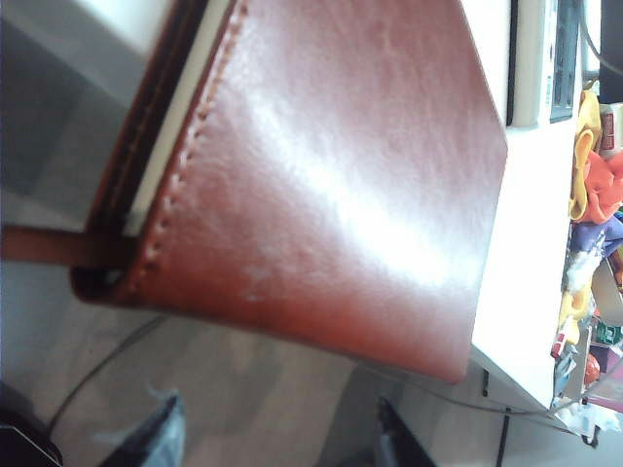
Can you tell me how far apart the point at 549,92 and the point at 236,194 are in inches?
14.65

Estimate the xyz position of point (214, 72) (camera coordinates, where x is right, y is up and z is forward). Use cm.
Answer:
(-1.9, 3.0, 8.1)

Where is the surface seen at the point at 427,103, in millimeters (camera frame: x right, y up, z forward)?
(39, 47, 159)

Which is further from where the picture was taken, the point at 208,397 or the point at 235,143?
the point at 208,397

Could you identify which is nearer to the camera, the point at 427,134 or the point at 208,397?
the point at 427,134

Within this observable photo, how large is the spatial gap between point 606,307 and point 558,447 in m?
3.164

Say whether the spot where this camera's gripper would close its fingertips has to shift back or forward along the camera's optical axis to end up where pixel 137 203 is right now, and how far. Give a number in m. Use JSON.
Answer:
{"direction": "back", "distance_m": 0.018}

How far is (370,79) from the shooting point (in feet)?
0.407

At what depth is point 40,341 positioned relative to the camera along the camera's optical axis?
31.71 inches

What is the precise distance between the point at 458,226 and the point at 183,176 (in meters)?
0.153

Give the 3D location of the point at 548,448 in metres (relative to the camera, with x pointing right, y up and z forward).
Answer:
(1.792, -1.673, 3.475)

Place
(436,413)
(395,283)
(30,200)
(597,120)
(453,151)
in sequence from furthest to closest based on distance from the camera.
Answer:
(436,413)
(597,120)
(30,200)
(453,151)
(395,283)

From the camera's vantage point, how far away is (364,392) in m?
1.830

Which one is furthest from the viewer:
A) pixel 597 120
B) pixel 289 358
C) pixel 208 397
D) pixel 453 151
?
pixel 289 358

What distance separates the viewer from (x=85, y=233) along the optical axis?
7.4 cm

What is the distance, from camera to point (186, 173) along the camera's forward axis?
7.7 centimetres

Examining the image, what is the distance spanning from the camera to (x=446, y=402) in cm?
267.3

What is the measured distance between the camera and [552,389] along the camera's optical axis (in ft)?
3.149

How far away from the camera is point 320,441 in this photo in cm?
158.8

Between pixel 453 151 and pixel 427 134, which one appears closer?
pixel 427 134

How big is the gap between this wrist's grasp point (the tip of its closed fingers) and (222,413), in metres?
1.202

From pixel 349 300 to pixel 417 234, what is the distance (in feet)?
0.162

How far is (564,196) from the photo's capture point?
0.770m

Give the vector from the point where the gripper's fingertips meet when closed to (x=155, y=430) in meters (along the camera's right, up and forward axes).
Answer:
(-0.021, 0.002, -0.013)

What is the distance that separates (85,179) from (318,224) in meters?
0.856

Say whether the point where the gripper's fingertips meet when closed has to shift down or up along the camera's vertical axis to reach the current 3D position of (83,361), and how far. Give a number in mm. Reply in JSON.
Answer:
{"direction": "down", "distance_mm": 211}

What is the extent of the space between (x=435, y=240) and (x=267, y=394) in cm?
125.5
